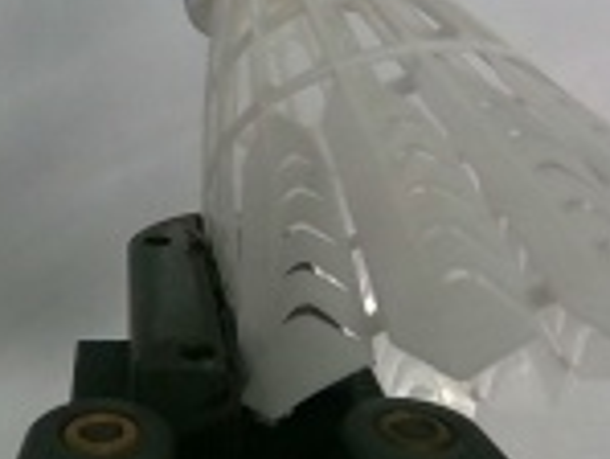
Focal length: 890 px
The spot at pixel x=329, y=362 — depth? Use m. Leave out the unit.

0.086

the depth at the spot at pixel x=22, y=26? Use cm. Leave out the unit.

18.1

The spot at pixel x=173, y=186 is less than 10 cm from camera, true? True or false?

False

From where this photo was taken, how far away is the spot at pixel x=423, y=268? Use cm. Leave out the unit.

8.9

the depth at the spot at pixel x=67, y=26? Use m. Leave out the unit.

0.184

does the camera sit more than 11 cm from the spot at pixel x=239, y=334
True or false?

False

